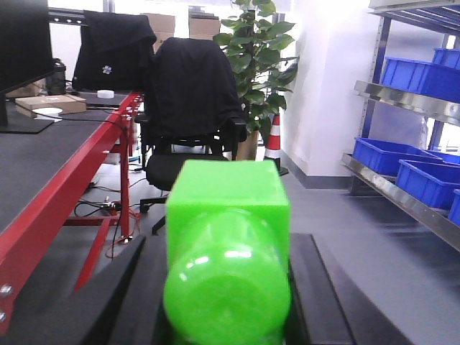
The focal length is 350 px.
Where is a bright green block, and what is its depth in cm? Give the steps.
Position in the image: (226, 215)
Endpoints: (167, 252), (289, 252)
Apparent size = 289 - 167 = 122 px
Actual size: about 3.1 cm
Depth = focal length * actual size / apparent size = 350 * 3.1 / 122 = 8.9 cm
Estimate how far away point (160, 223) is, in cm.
198.1
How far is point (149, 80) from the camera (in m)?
2.08
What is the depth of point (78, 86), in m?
2.01
